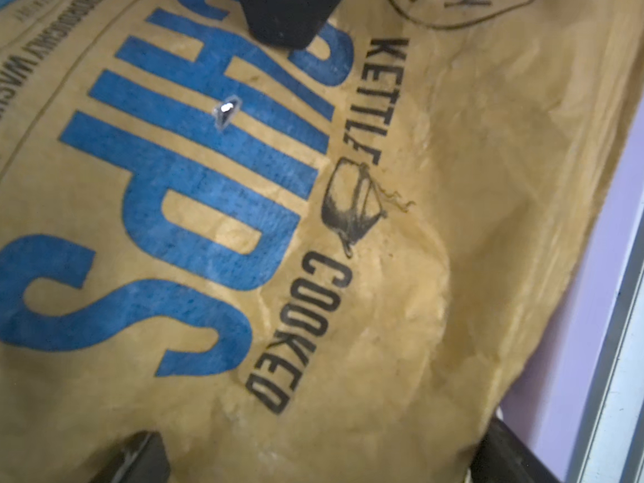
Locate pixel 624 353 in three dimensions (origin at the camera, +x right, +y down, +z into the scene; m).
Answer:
(0.150, 0.052, 0.201)

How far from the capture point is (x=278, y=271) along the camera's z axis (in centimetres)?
9.0

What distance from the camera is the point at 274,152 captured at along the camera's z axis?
0.090 meters

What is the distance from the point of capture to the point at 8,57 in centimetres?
8.1

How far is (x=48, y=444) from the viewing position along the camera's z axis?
0.075 meters

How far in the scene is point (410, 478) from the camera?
0.093m

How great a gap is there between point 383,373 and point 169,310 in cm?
5.2

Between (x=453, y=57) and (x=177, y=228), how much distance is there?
0.260 ft

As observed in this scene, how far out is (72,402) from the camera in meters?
0.075

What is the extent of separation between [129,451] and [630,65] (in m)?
0.145

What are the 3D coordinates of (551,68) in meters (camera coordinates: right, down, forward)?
(0.053, -0.038, 0.091)

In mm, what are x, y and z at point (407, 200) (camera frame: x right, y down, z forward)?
(22, -10, 99)

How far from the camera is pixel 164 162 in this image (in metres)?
0.082

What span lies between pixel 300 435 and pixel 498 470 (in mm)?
42

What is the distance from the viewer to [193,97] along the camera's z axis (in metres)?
0.086

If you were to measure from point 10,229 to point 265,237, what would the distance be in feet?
0.177

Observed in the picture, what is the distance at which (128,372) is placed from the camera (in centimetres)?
7.9
